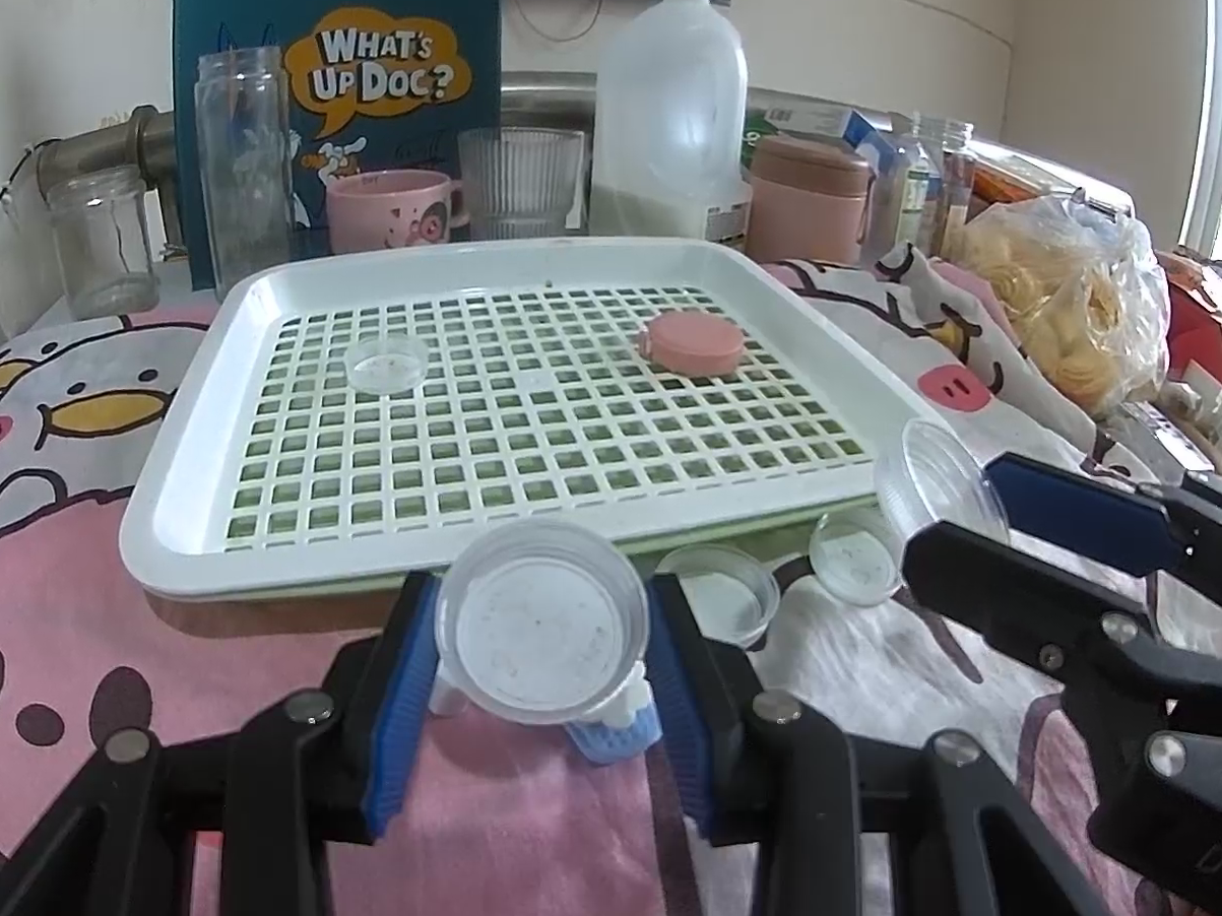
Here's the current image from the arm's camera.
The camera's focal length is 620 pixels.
Question: If the pink mug drifted to the right in the image, would it gain clearance from the milk jug?
A. no
B. yes
Answer: A

Question: To avoid crossing, the arm entering from the image's left edge should take which object, the milk jug or the pink mug?
A. the pink mug
B. the milk jug
Answer: A

Question: Would the centre of the photo get closer to the white slotted tray at (265, 565) if the white slotted tray at (265, 565) were nudged slightly rightward?
A. no
B. yes
Answer: B

